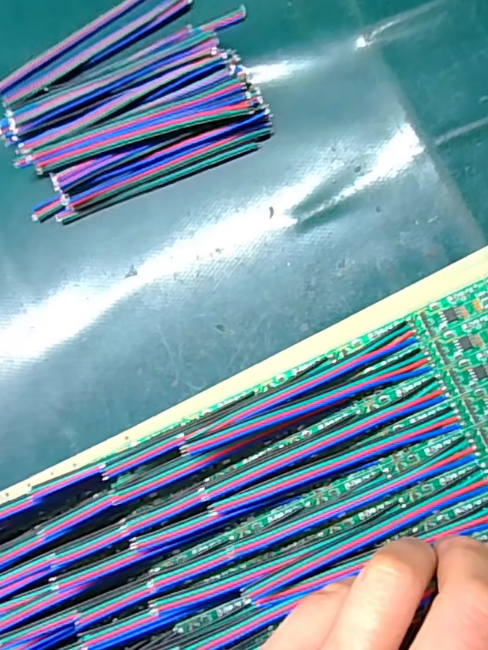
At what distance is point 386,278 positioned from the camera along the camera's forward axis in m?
0.214

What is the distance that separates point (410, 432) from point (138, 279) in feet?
0.438

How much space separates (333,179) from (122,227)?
0.097 m

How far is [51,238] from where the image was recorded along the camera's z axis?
9.54 inches

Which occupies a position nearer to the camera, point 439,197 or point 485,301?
point 485,301

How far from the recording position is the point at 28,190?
24.8 centimetres

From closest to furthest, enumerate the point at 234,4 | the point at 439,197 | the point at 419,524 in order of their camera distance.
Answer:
the point at 419,524 < the point at 439,197 < the point at 234,4

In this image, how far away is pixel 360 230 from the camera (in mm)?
218

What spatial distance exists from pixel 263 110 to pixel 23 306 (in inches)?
5.45

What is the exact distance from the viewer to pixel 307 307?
0.711 feet

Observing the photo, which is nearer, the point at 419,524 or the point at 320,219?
the point at 419,524

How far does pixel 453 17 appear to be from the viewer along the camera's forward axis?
0.734 feet

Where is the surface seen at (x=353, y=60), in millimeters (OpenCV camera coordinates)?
(48, -115, 228)

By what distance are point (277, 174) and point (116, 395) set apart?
12.1 centimetres

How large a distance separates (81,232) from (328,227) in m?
0.113

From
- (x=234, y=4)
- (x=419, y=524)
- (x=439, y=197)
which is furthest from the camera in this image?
(x=234, y=4)

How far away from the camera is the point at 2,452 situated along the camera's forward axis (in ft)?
0.750

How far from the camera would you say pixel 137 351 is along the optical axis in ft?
0.745

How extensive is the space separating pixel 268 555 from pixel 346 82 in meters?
0.201

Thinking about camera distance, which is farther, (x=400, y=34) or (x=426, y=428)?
(x=400, y=34)

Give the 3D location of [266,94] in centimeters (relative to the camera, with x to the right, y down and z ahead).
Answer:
(1.0, -10.1, 23.1)

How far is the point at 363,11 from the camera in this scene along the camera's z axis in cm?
23.1

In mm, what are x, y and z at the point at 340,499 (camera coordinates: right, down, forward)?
(37, 66, 188)
